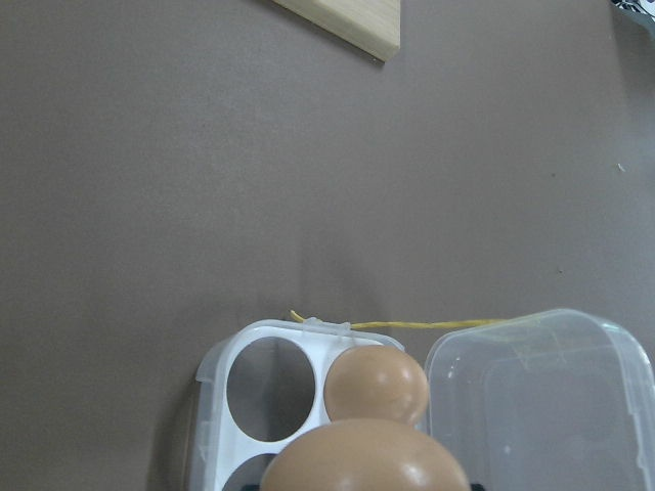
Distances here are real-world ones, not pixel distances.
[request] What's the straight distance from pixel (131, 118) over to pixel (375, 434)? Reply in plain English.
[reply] They're about 18.7 centimetres apart.
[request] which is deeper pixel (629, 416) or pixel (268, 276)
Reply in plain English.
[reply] It would be pixel (268, 276).
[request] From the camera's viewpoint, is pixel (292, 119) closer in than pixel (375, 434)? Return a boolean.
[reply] false
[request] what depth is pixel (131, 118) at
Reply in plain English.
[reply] 23.3 centimetres or so.
